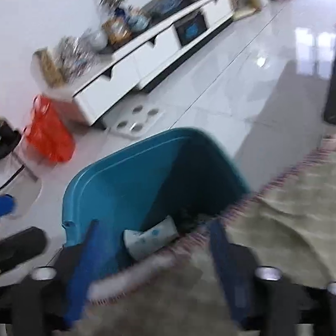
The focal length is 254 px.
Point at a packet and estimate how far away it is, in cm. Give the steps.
Pixel: (151, 235)
Opposite edges: (126, 248), (176, 229)
Size in pixels = sqrt((176 - 126)^2 + (248 - 229)^2) = 53 px
Real size: about 7.7 cm
Depth = focal length * real size / size in pixels = 254 * 7.7 / 53 = 36.9 cm
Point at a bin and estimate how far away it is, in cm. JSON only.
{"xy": [116, 165], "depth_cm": 33.6}
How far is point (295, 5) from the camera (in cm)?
220.9
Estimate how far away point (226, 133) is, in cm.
124.6
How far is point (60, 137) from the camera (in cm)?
149.8
